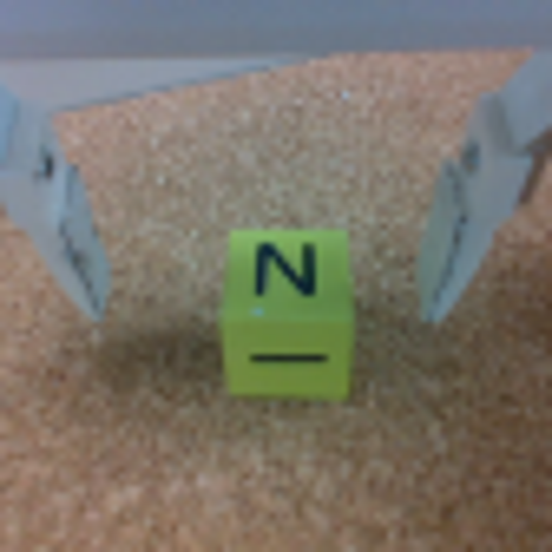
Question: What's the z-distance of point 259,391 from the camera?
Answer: 19.9 cm

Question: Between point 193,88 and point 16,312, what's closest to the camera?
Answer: point 16,312

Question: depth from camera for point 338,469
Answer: 18.5 cm

